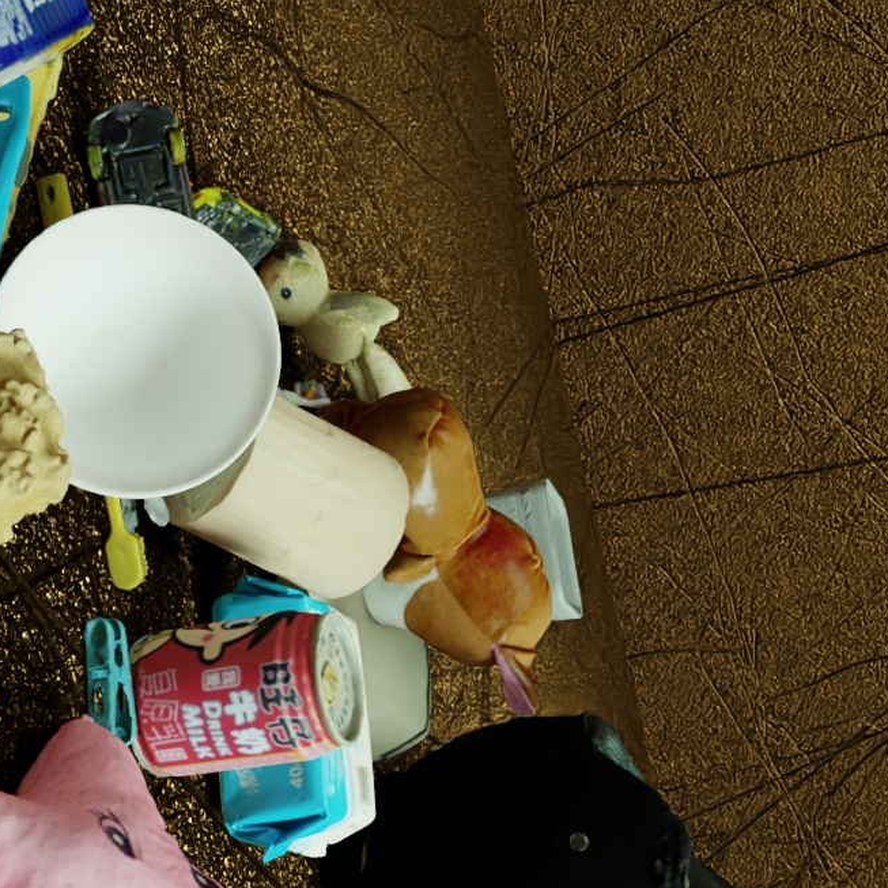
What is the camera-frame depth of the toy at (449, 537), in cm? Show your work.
Opposite edges: (438, 394), (515, 714)
True span parallel to the image plane ≈ 20.2 cm
Span in the image = √((515 − 438)² + (714 − 394)²) = 329 px
Focal length ≈ 1250 px
Depth = focal length × true span ÷ span in the image = 1250 × 20.2 ÷ 329 = 76.7 cm
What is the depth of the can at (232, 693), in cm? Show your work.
Opposite edges: (134, 704), (361, 674)
True span parallel to the image plane ≈ 10.3 cm
Span in the image = √((361 − 134)² + (704 − 674)²) = 229 px
Depth = focal length × true span ÷ span in the image = 1250 × 10.3 ÷ 229 = 56.2 cm
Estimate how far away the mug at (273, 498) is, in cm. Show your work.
Opposite edges: (173, 494), (359, 590)
True span parallel to the image plane ≈ 10.8 cm
Span in the image = √((359 − 173)² + (590 − 494)²) = 209 px
Depth = focal length × true span ÷ span in the image = 1250 × 10.8 ÷ 209 = 64.6 cm
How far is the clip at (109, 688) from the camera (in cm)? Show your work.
Opposite edges: (104, 617), (113, 734)
True span parallel to the image plane ≈ 5.0 cm
Span in the image = √((113 − 104)² + (734 − 617)²) = 117 px
Depth = focal length × true span ÷ span in the image = 1250 × 5.0 ÷ 117 = 53.4 cm
